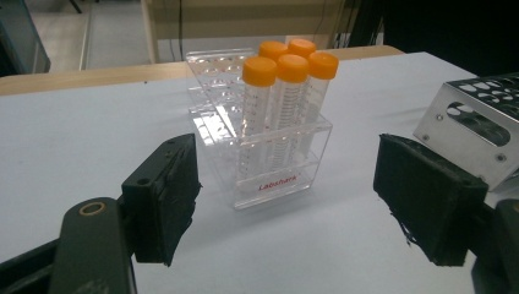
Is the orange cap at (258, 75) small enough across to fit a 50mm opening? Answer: Yep
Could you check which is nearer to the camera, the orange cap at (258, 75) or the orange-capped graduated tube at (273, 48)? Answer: The orange cap
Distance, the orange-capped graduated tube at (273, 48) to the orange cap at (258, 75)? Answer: About 38mm
